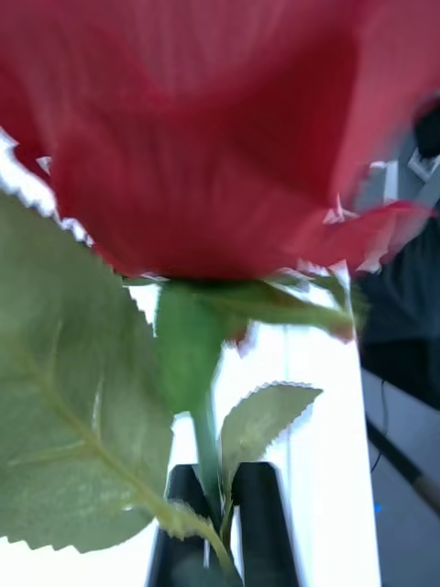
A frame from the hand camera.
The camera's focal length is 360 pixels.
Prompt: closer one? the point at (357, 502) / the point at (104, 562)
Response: The closer one is the point at (104, 562).

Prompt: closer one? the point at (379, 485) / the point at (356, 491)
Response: The closer one is the point at (356, 491).

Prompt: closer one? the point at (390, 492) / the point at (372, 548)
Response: The closer one is the point at (372, 548).

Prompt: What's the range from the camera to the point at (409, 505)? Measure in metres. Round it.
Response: The point at (409, 505) sits about 1.54 m away.

